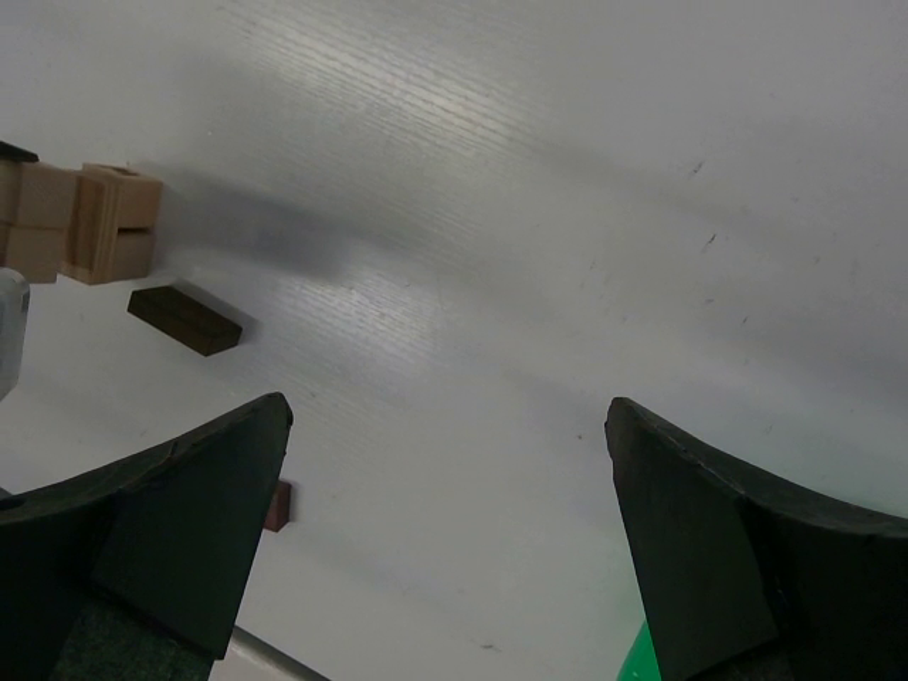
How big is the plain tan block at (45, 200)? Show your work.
True size ≈ 3.2 cm
Opposite edges: (42, 228), (50, 164)
Size in pixels = sqrt((50 - 42)^2 + (228 - 164)^2) = 64 px
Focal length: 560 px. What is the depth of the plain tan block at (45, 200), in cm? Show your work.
Depth = focal length * true size / size in pixels = 560 * 3.2 / 64 = 28.0 cm
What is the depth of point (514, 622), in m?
0.345
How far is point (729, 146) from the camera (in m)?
0.264
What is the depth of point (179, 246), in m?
0.347
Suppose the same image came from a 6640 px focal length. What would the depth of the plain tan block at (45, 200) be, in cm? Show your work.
Depth = focal length * true size / size in pixels = 6640 * 3.2 / 64 = 332.0 cm
